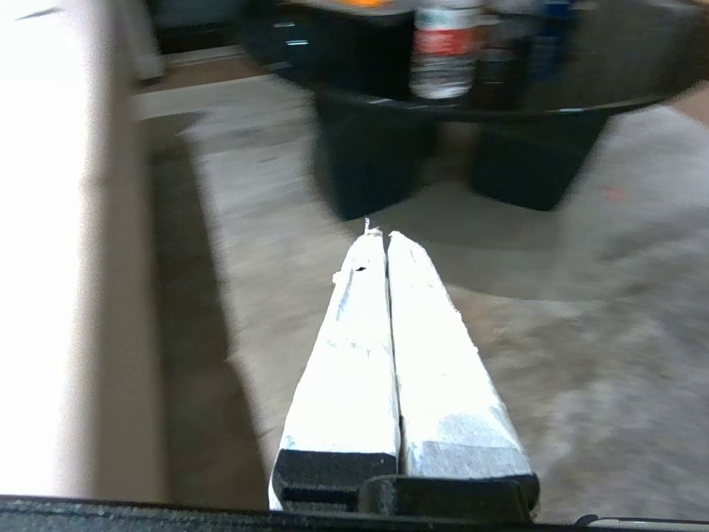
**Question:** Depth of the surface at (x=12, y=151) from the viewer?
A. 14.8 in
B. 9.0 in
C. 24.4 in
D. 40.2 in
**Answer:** C.

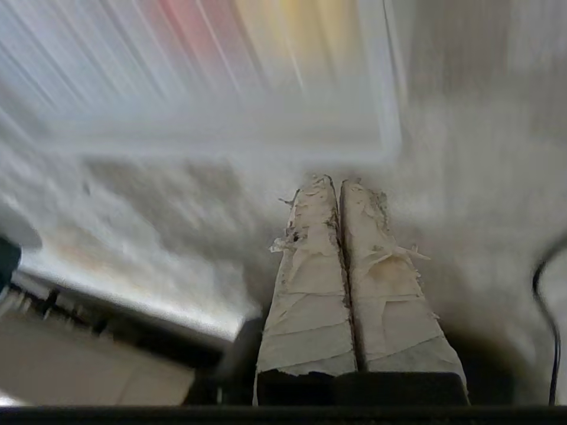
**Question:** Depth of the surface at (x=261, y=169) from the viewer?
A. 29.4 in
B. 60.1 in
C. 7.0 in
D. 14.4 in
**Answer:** D.

